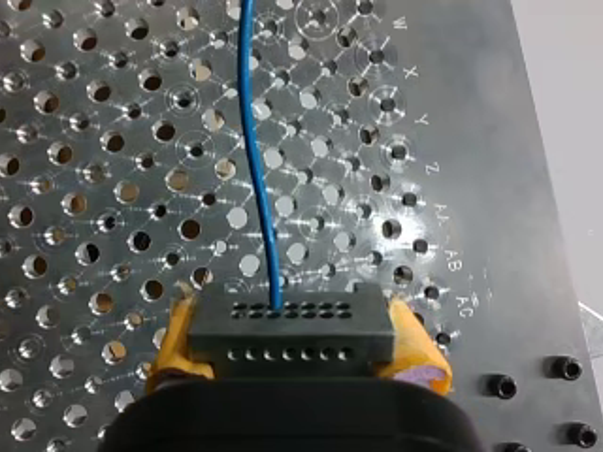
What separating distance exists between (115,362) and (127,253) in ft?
0.141

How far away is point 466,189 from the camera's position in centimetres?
24.0

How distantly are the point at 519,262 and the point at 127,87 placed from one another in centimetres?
17.5

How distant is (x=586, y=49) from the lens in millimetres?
256

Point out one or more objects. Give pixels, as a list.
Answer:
- black connector (294, 330)

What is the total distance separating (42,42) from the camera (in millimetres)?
216

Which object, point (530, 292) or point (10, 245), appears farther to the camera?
point (530, 292)

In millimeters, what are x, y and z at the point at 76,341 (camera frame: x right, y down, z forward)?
(-88, 45, 217)

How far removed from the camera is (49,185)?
216 millimetres

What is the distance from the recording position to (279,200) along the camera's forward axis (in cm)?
22.9

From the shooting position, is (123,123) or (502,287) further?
(502,287)

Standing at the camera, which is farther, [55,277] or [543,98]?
[543,98]

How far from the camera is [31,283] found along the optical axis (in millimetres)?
215

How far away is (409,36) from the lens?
9.33 inches

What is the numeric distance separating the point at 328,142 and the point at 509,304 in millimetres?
102

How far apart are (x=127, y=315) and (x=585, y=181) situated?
0.676 feet

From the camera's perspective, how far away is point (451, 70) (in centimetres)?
23.9

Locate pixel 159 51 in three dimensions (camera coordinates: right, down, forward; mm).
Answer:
(-56, -68, 222)
